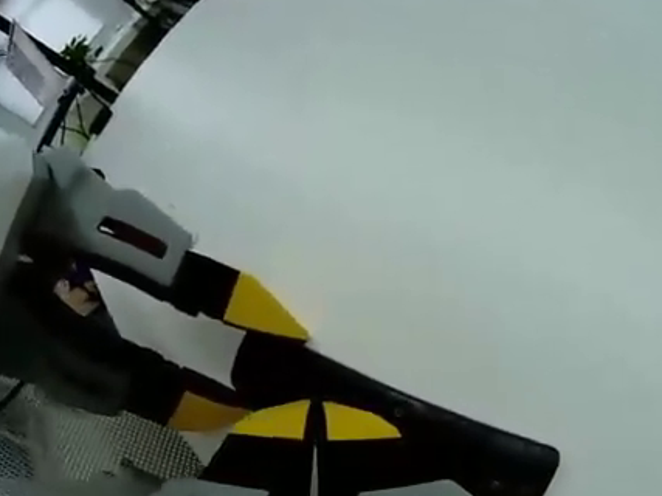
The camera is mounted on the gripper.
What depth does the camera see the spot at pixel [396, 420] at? around 11.4 centimetres
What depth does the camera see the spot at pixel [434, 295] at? around 13.5 centimetres
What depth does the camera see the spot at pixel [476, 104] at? around 15.5 centimetres
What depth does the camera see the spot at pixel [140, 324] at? around 22.0 centimetres
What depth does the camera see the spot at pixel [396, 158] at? around 16.7 centimetres
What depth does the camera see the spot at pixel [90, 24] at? around 193.9 centimetres
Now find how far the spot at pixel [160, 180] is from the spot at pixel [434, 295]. around 27.0 centimetres
